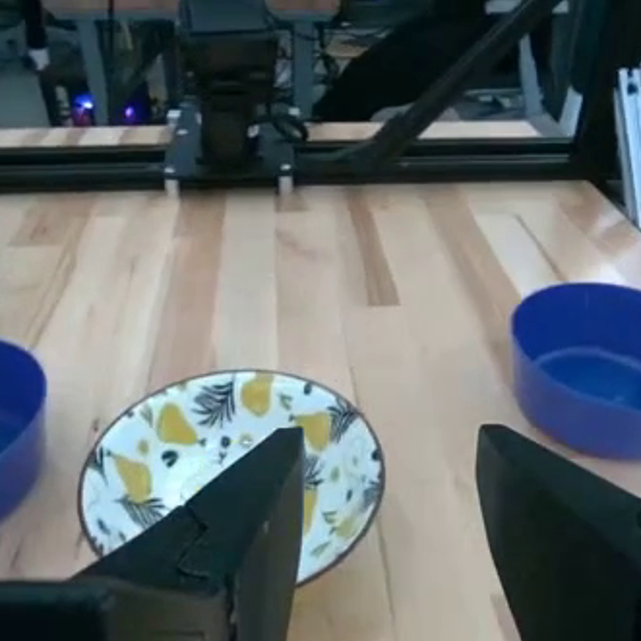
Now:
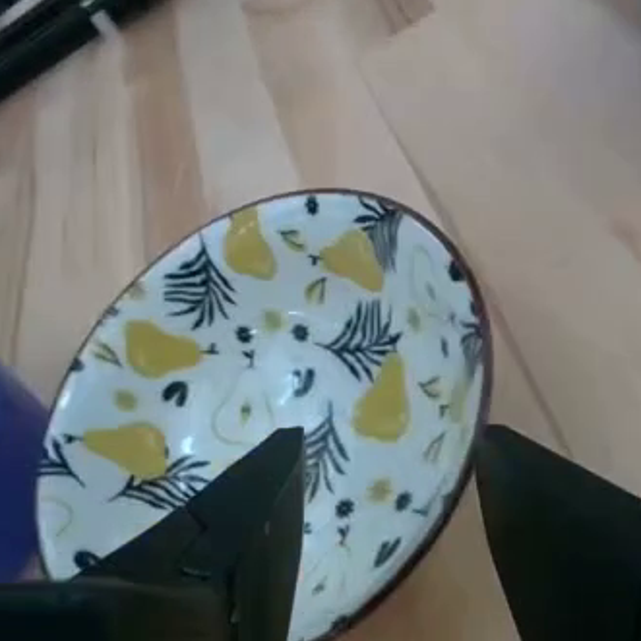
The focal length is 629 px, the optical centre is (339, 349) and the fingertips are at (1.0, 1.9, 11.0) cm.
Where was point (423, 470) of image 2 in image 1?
[308, 560]
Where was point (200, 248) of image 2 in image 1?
[229, 381]
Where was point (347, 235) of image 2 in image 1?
[319, 413]
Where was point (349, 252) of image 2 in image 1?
[315, 423]
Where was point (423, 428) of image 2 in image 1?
[316, 536]
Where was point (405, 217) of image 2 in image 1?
[358, 418]
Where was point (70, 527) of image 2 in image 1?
[95, 504]
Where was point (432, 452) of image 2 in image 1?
[318, 551]
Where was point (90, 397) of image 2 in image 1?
[127, 435]
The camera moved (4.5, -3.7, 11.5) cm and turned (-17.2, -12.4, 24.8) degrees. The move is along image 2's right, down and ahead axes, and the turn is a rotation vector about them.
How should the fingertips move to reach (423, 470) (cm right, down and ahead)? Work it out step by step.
In image 1: (308, 560)
Lens distortion: small
With the camera's turn undone = (308, 560) rotated by (17.2, 12.4, -24.8) degrees = (490, 336)
Parallax in y = 336 − 470 = -134 px
Pixels from centre = 336 − 349 = -13 px
Depth = (focal length × move down − pixels from centre × move ahead) / parallax = (629 × (-3.7) − (-13) × 11.5) / (-134) = (-2327.3 − (-149.5)) / (-134) = -2177.8 / (-134) = 16.3 cm
Right of the camera = (x − centre x) × depth / focal length = (423 − 339) × 16.3 / 629 = 2.2 cm
Down from the camera = (y − centre y) × depth / focal length = (470 − 349) × 16.3 / 629 = 3.1 cm
From the fingertips = (right, down, depth) − fingertips = (2.2, 3.1, 16.3) − (1.0, 1.9, 11.0) = (1.2, 1.2, 5.3) cm
Would closing now pinch that exact spot? no
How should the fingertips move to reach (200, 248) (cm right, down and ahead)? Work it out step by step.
In image 1: (229, 381)
Lens distortion: small
With the camera's turn undone = (229, 381) rotated by (17.2, 12.4, -24.8) degrees = (345, 210)
Parallax in x = 345 − 200 = 145 px
Pixels from centre = 345 − 339 = 6 px
Depth = (focal length × move right − pixels from centre × move ahead) / parallax = (629 × 4.5 − 6 × 11.5) / 145 = (2830.5 − 69) / 145 = 2761.5 / 145 = 19.0 cm
Right of the camera = (x − centre x) × depth / focal length = (200 − 339) × 19.0 / 629 = -4.2 cm
Down from the camera = (y − centre y) × depth / focal length = (248 − 349) × 19.0 / 629 = -3.1 cm
From the fingertips = (right, down, depth) − fingertips = (-4.2, -3.1, 19.0) − (1.0, 1.9, 11.0) = (-5.2, -5.0, 8.0) cm
Would closing now pinch that exact spot? no
